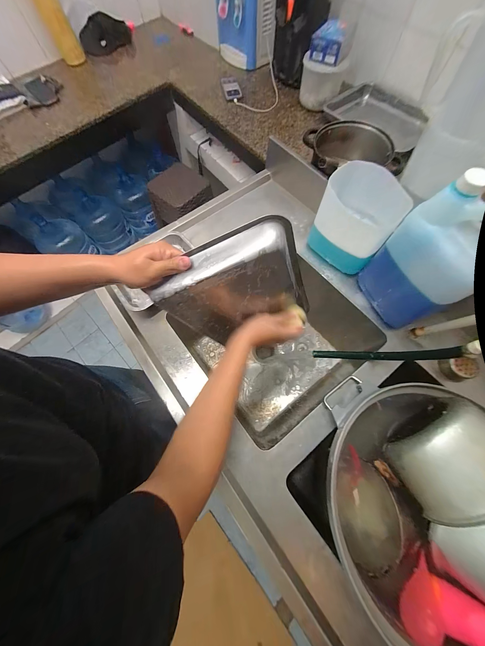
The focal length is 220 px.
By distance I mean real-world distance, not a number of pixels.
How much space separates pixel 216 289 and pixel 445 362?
23.24 inches

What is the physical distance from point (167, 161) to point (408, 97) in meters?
1.34

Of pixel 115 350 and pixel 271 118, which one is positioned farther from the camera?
pixel 115 350

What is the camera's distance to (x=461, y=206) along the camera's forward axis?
363 mm

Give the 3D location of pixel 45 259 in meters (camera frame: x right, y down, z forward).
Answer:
(-0.300, -0.096, 0.326)

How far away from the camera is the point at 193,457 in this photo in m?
0.31

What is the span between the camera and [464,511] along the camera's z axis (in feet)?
1.17

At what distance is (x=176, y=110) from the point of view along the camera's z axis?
1.17 m

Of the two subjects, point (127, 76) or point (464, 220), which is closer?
point (464, 220)

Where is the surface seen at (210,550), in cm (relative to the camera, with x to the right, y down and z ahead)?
(-16.7, 118.2, 111.9)

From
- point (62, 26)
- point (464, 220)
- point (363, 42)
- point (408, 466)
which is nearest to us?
point (464, 220)

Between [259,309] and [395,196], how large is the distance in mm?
422

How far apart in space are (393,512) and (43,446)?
66.2 centimetres

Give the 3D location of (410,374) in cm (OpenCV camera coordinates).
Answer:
(43.3, 13.3, 55.5)

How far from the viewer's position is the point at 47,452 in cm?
25.9

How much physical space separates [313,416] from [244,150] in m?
1.07

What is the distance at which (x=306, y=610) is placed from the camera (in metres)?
0.40

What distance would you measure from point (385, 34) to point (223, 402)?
138.2 cm

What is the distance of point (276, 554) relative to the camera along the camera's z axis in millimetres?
424

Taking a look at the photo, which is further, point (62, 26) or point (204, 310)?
point (62, 26)

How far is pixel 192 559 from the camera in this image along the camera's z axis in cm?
110.0

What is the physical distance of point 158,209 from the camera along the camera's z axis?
1281mm

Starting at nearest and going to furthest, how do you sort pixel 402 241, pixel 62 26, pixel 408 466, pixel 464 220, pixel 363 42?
pixel 464 220
pixel 408 466
pixel 402 241
pixel 363 42
pixel 62 26
